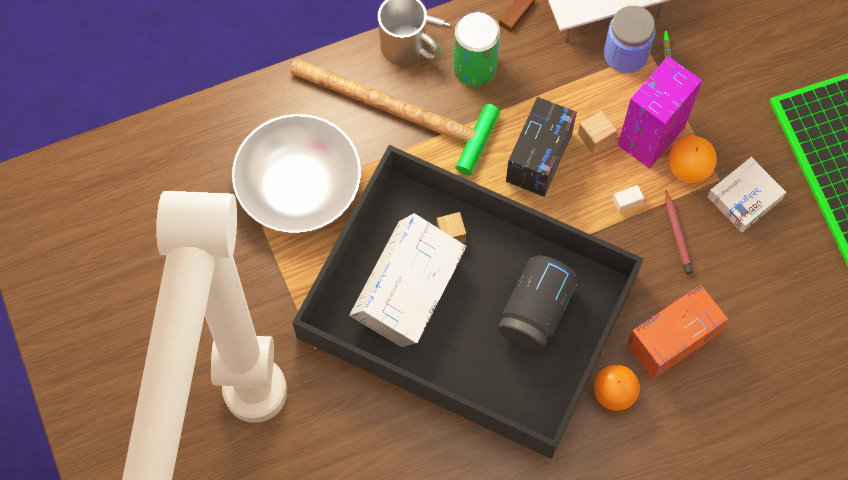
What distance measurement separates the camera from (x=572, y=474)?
2.089 m

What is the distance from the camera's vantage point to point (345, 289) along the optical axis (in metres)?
2.181

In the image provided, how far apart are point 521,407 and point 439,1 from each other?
1367mm

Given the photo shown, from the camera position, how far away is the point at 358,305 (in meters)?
2.112

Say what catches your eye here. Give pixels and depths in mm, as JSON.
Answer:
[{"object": "mug", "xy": [405, 32], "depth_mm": 2329}, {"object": "box", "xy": [677, 331], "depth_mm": 2091}]

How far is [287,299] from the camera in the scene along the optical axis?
85.86 inches

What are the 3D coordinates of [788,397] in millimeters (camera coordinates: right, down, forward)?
(514, 222, 2127)

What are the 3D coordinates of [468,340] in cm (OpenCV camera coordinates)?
(6.4, 14.3, 215.3)

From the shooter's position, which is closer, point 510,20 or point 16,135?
point 510,20

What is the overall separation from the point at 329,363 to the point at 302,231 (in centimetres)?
19.4

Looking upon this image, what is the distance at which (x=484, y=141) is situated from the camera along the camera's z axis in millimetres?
2243

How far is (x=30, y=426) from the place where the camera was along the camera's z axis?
2.930 m

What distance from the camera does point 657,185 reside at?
7.347 feet

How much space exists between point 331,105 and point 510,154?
0.282 m

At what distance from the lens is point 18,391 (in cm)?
295.4

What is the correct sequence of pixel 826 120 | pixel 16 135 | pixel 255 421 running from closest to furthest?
1. pixel 255 421
2. pixel 826 120
3. pixel 16 135

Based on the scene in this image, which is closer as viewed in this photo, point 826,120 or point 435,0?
point 826,120

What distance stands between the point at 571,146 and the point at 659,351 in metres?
0.361
